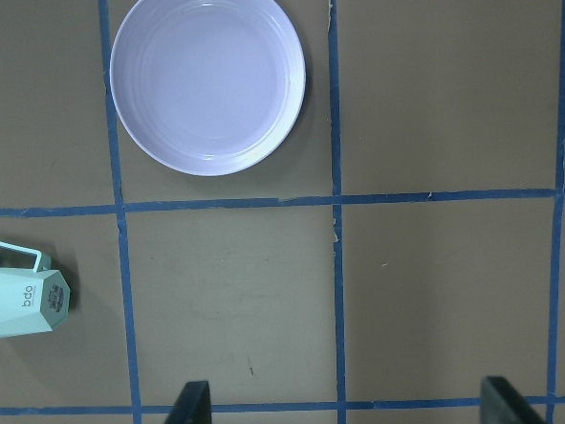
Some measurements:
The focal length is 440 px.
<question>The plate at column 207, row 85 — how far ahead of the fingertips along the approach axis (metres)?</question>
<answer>0.332 metres</answer>
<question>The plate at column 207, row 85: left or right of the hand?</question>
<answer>Left</answer>
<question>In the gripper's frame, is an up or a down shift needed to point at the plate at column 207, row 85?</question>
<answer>Up</answer>
